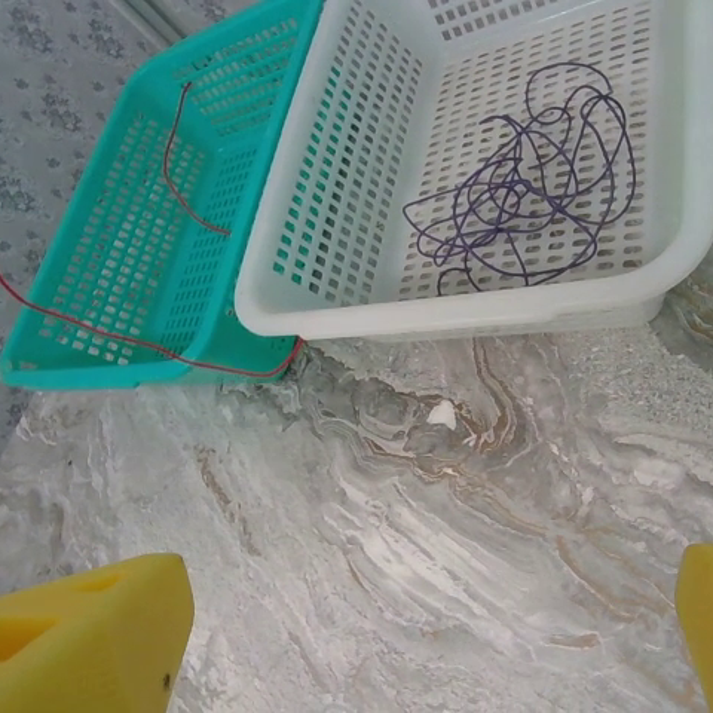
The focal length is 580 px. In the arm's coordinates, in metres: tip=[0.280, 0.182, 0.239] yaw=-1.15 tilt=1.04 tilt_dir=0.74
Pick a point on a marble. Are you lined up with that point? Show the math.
Marble: at (419, 526)
Where the gripper would land if lowered vertically: (668, 642)
Offset right in the image ≈ -0.128 m
Offset up in the image ≈ 0.069 m
Image right, in the arm's axes = (cos(yaw), sin(yaw)) = (cos(-1.15), sin(-1.15)) = (0.408, -0.913)
Image up, in the arm's axes = (-sin(yaw), cos(yaw)) = (0.913, 0.408)
Move = offset right × image right + offset up × image up = -0.128 × (0.408, -0.913) + 0.069 × (0.913, 0.408) = (0.011, 0.145) m
Goal = tip + move = (0.280, 0.182) + (0.011, 0.145) = (0.291, 0.327) m
Distance to move = √(0.011² + 0.145²) = 0.145 m
Lined up (within 0.02 m)? 0.145 ≥ 0.02, so no
